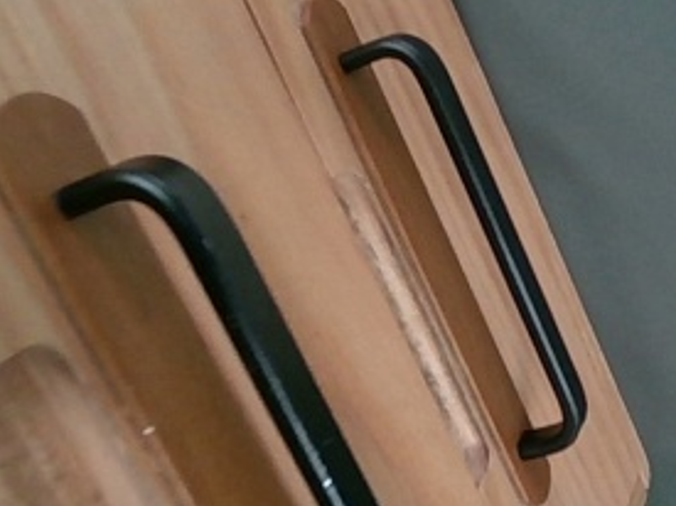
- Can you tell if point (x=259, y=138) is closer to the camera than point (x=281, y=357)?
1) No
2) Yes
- 1
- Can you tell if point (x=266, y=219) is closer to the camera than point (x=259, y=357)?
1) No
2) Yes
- 1
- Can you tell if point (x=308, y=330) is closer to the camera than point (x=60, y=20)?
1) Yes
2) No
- 2
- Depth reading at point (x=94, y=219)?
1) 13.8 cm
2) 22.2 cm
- 2
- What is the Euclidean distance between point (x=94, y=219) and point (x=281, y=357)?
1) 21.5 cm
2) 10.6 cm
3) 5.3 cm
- 3
